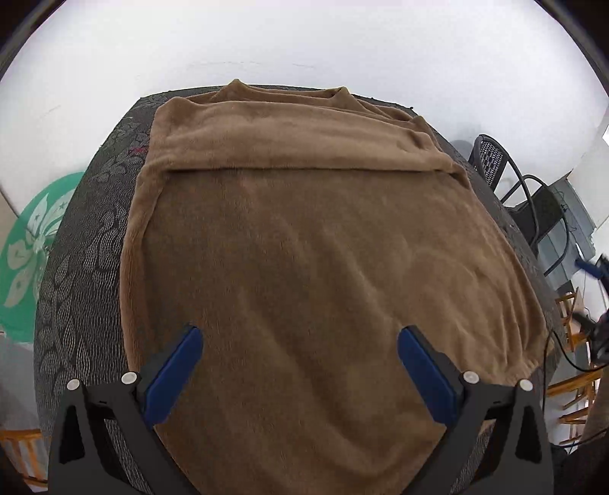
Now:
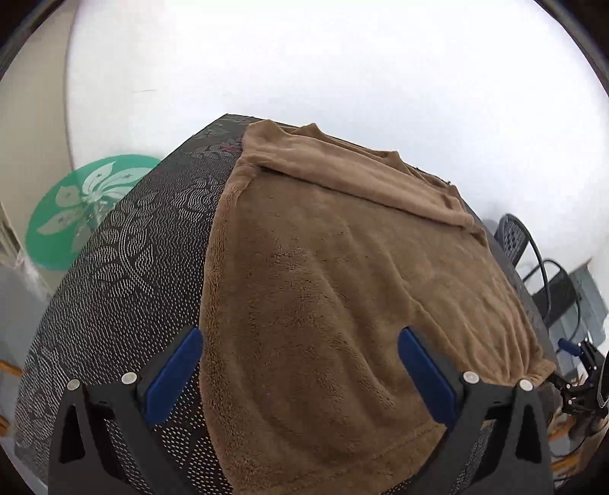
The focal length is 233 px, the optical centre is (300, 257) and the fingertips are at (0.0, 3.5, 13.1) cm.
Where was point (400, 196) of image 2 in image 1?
[356, 151]
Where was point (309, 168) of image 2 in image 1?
[227, 154]
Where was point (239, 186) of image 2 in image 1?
[142, 218]
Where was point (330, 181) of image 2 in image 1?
[261, 160]
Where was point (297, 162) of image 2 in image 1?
[211, 149]
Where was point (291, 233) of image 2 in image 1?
[215, 260]
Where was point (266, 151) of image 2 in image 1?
[171, 147]
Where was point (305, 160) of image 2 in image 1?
[222, 142]
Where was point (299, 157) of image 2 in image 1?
[215, 140]
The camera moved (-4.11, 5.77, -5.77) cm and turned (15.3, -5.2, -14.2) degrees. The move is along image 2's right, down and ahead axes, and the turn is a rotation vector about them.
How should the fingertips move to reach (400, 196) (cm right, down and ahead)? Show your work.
Match in image 1: (356, 151)
Lens distortion: small
Corrected for the turn = (356, 151) rotated by (-15.3, 5.2, 14.2) degrees = (390, 235)
Disparity in y = 235 − 196 = 39 px
Pixels from centre = 235 − 257 = -22 px
Depth = (focal length × move down − pixels from centre × move ahead) ÷ disparity = (233 × 5.77 − (-22) × (-5.77)) ÷ 39 = (1344.41 − 126.94) ÷ 39 = 1217.47 ÷ 39 = 31.2 cm
Right of the camera ≈ 14.7 cm
Down from the camera ≈ -9.1 cm
Offset = (right, down, depth) − fingertips = (14.7, -9.1, 31.2) − (0.0, 3.5, 13.1) = (14.7, -12.6, 18.1) cm
Between the fingers? no
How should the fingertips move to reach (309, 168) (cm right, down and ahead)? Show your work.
Match in image 1: (227, 154)
Lens distortion: too large to triangulate
Depth by eye ≈ 28.4 cm
Right of the camera ≈ 1.2 cm
Down from the camera ≈ -11.5 cm
Offset = (right, down, depth) − fingertips = (1.2, -11.5, 28.4) − (0.0, 3.5, 13.1) = (1.2, -15.0, 15.3) cm
Between the fingers? no
